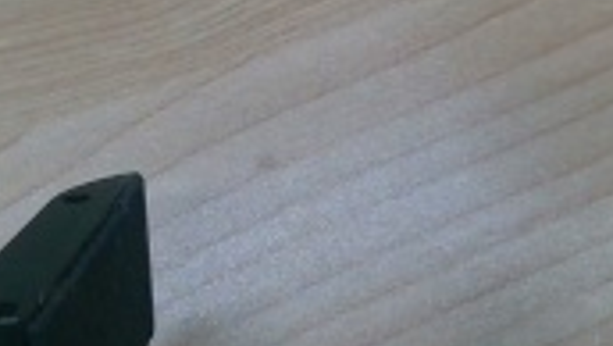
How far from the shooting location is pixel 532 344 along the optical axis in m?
0.115

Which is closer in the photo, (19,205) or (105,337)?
(105,337)

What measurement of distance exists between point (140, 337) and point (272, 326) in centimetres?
2.0

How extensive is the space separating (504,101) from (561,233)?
2.6 cm

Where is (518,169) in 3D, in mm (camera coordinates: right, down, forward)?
(36, -1, 129)

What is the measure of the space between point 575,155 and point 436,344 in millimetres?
41

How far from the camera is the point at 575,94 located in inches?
5.34

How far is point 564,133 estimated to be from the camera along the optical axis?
0.132 meters

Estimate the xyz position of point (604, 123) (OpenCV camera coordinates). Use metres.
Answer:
(0.052, -0.009, 0.133)

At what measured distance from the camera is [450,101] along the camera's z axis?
0.135 metres

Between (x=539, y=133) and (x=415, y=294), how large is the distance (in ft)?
0.121

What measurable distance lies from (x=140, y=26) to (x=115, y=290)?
0.070m

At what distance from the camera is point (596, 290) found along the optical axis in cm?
11.9

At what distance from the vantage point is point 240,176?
12.9 cm

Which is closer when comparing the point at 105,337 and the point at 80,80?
the point at 105,337

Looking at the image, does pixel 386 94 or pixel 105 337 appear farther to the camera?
pixel 386 94

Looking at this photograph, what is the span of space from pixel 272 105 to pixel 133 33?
0.030 metres

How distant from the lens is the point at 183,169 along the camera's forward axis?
12.9 centimetres

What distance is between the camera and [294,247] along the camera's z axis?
12.3 centimetres

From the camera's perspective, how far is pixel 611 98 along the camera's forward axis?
5.33 inches

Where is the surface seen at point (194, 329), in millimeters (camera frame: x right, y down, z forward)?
(-17, 24, 117)
